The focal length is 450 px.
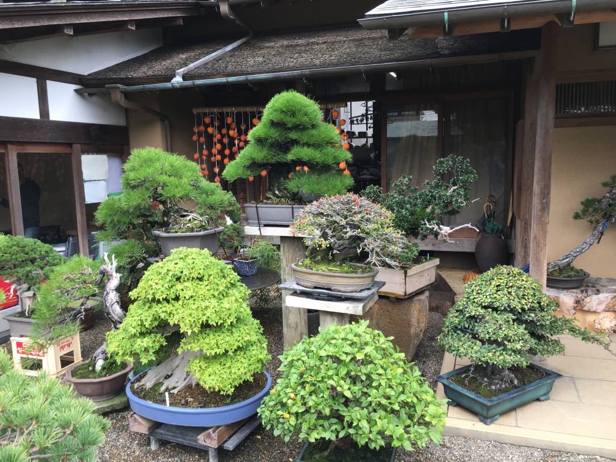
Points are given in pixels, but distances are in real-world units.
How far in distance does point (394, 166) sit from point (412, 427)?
512 centimetres

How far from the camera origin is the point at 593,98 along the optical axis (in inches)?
199

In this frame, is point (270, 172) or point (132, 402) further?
point (270, 172)

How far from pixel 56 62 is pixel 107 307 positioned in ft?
13.8

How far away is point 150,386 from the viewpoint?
10.1ft

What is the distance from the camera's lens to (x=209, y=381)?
8.91 ft

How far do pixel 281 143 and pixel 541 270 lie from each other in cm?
243

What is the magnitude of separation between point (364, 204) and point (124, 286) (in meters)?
3.09

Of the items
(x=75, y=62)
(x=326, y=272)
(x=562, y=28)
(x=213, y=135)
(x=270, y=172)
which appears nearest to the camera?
(x=326, y=272)

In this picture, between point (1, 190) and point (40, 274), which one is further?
point (1, 190)

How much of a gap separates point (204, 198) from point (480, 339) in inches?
102

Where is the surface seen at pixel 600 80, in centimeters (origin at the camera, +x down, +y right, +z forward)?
(-164, 320, 494)

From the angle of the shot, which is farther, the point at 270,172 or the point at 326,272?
the point at 270,172

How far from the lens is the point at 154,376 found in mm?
3162

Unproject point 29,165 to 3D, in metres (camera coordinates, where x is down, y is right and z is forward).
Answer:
(-0.82, -3.51, 5.68)

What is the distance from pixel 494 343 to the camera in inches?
122

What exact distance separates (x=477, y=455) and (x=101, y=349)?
2.88 meters

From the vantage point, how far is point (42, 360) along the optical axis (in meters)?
4.10

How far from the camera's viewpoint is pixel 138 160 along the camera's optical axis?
157 inches

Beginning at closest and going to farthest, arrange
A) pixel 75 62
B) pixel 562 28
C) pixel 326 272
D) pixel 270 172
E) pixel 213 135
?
pixel 326 272 < pixel 270 172 < pixel 562 28 < pixel 75 62 < pixel 213 135

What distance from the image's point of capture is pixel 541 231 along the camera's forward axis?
3.74 meters

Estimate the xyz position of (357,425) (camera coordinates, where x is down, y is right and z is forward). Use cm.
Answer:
(97, 25, 227)

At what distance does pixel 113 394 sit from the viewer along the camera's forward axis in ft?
11.6
